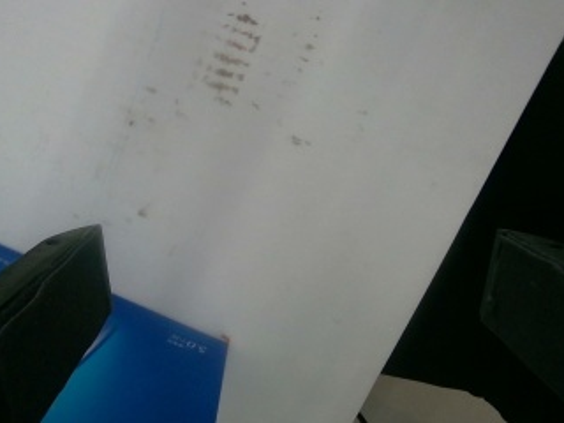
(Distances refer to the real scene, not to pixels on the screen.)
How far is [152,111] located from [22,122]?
110 millimetres

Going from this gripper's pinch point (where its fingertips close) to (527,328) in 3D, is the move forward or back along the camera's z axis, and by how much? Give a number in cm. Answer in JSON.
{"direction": "back", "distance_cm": 3.5}

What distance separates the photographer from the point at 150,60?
0.303 metres

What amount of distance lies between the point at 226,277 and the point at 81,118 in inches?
7.16

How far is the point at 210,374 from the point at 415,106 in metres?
0.271

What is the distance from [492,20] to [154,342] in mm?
374

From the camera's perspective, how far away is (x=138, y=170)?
1.040 feet

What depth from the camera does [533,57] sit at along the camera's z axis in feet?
1.067

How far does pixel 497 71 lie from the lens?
32.5 cm

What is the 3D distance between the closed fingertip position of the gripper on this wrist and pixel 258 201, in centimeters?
21.6

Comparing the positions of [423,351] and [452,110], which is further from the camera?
[423,351]

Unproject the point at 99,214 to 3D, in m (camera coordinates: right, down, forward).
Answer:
(-0.158, 0.002, 0.321)

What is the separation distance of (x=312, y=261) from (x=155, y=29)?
234 mm

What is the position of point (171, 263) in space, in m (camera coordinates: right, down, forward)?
(-0.098, 0.046, 0.332)

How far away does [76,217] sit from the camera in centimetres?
32.0

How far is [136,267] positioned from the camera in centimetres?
33.1

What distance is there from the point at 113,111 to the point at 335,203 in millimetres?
202

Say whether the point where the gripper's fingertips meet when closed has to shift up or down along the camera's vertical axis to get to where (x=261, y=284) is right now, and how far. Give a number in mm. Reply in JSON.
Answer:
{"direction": "down", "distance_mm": 58}

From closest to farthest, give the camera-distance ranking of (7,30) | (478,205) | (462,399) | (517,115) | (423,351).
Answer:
(7,30)
(517,115)
(478,205)
(423,351)
(462,399)

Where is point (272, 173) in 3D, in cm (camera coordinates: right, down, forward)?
(-0.9, -3.2, 32.6)

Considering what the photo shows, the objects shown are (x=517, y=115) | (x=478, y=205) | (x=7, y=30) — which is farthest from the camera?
(x=478, y=205)

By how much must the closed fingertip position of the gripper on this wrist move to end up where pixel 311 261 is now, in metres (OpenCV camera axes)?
(0.023, 0.037, 0.227)

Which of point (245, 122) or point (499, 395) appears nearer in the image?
point (245, 122)

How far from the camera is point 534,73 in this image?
0.328m

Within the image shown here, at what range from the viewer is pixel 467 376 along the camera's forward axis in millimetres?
519

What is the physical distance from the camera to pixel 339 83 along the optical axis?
1.042 feet

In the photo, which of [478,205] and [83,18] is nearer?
[83,18]
